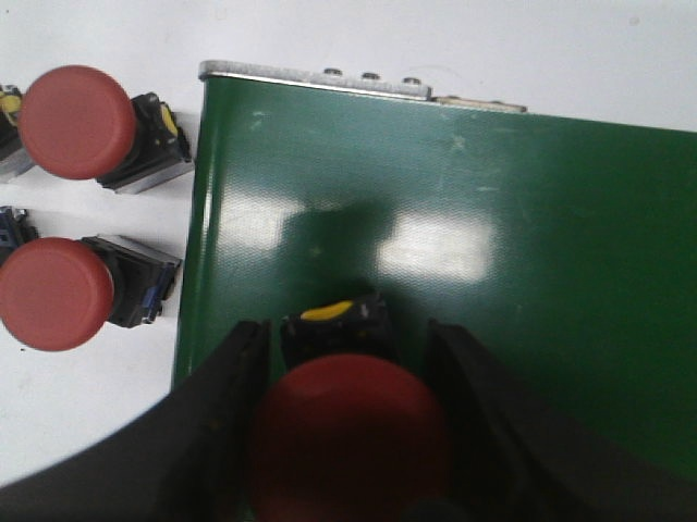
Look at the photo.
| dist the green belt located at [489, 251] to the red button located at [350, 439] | 11 cm. |
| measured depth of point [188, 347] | 19 cm. |
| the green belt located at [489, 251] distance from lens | 19 cm. |
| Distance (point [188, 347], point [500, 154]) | 13 cm. |
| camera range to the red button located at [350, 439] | 10 cm. |
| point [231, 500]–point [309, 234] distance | 11 cm. |
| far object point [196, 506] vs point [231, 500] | Point [231, 500]. |
